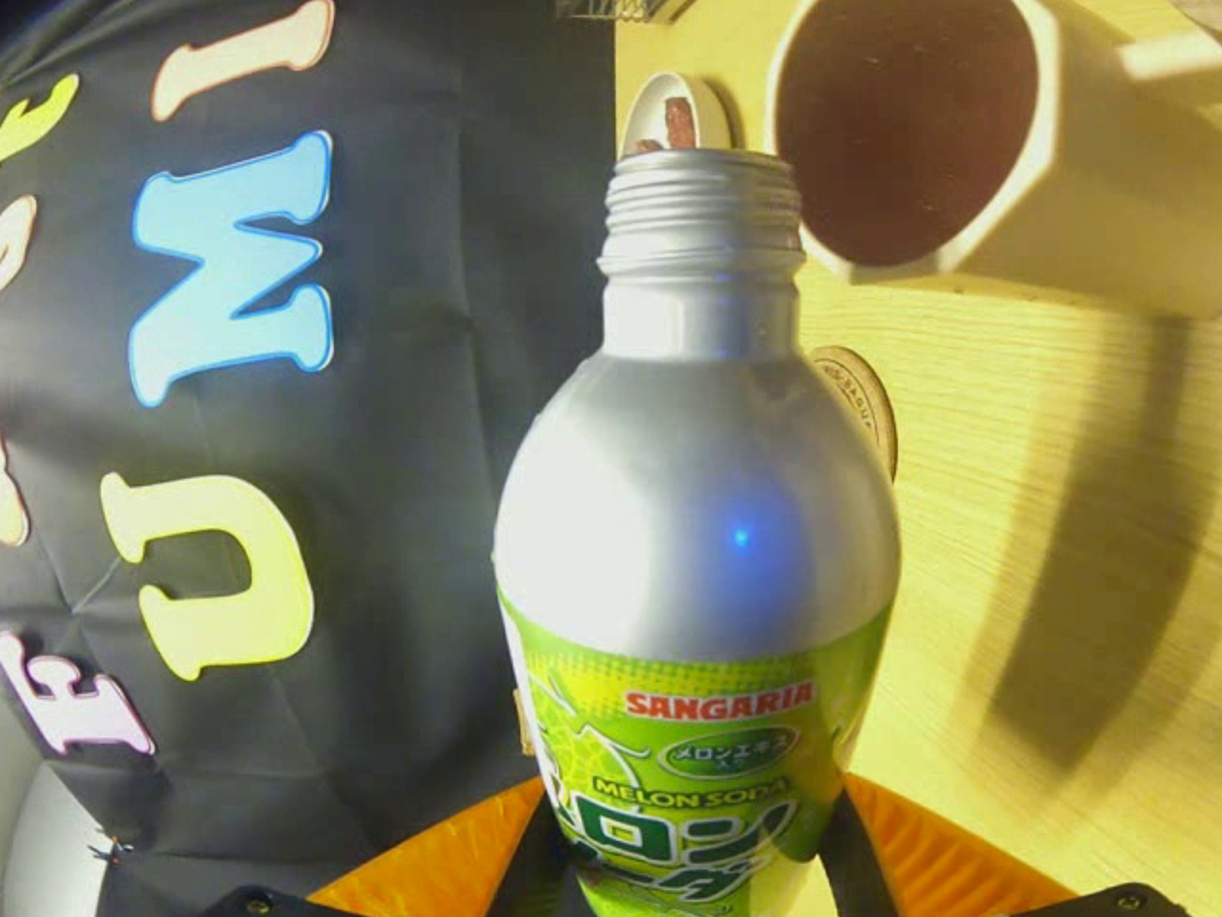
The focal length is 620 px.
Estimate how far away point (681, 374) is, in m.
0.077
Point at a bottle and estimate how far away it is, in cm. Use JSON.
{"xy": [700, 521], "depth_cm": 7.2}
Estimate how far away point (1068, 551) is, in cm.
19.5
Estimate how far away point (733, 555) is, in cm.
7.3
